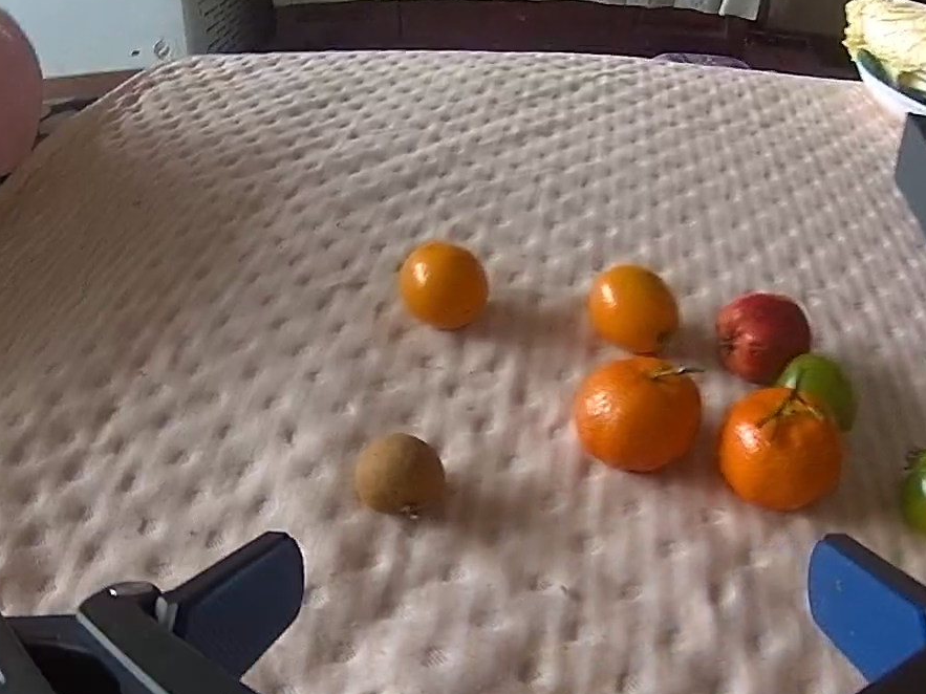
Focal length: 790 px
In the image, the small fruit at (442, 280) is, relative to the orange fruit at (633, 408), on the left.
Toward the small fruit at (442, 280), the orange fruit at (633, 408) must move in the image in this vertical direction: up.
